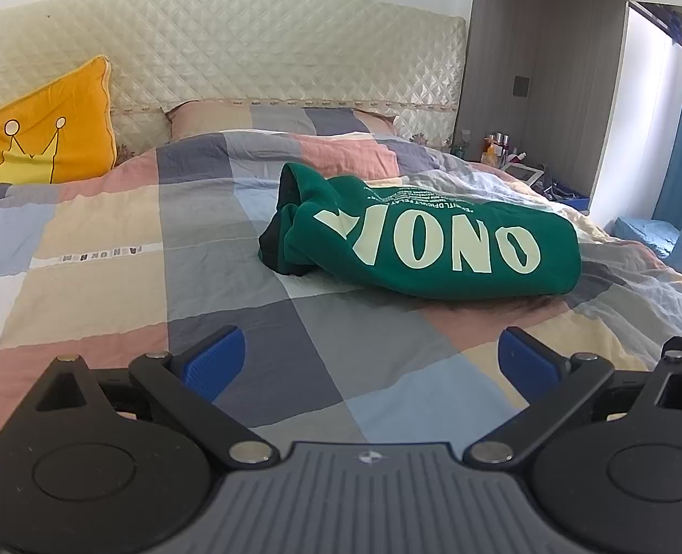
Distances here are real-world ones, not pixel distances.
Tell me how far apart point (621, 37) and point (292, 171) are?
1319mm

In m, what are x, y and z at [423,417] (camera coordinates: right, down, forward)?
(0.079, 0.139, 0.381)

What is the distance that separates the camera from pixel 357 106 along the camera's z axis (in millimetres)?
1251

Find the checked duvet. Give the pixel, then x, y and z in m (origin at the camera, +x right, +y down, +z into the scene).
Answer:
(100,286), at (-0.342, 0.022, 0.514)

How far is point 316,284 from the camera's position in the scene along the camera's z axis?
58.1 cm

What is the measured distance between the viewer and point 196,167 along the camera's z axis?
2.778ft

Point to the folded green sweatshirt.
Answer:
[428, 248]

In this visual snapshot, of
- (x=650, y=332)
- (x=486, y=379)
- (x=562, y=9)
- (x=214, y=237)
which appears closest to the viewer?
(x=486, y=379)

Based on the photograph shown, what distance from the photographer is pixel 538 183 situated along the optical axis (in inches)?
53.85

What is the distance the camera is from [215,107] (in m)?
1.05

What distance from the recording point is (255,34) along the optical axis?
3.449ft

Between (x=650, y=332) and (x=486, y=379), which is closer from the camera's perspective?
(x=486, y=379)

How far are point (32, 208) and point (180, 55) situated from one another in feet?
2.04

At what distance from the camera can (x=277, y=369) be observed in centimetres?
42.6

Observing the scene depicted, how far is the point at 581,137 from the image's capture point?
1.32m

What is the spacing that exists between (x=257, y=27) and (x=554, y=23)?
1.19 meters

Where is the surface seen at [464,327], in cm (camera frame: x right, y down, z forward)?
(16.1, 6.8, 52.2)

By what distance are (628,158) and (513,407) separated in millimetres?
1523

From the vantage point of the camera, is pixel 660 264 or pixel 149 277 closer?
pixel 149 277
